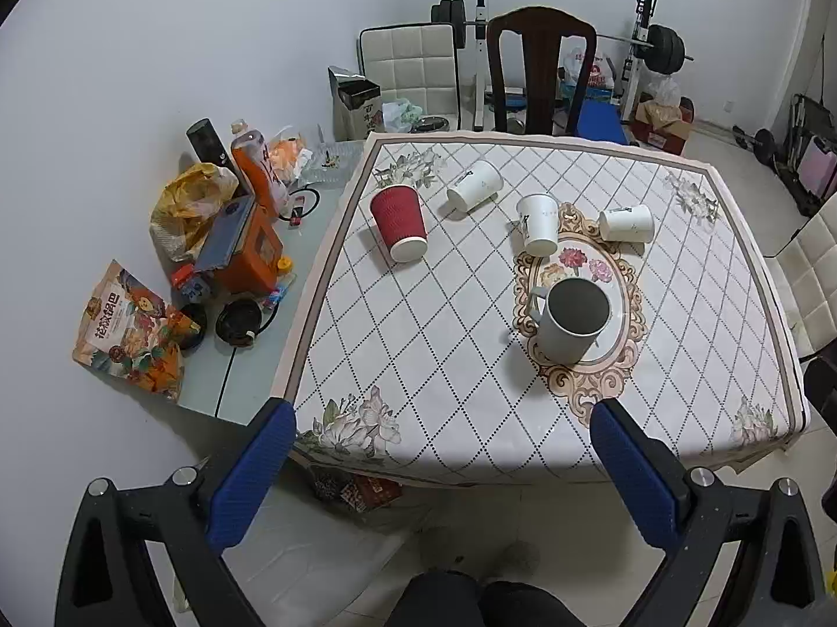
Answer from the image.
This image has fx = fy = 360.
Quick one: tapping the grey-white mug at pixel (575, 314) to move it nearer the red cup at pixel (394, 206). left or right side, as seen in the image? right
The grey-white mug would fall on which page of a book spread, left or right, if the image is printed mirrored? left
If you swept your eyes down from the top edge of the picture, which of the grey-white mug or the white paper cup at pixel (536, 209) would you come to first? the white paper cup
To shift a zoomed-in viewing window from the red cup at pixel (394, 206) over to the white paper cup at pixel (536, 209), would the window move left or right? right
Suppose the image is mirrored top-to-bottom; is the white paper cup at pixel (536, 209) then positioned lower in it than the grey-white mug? yes
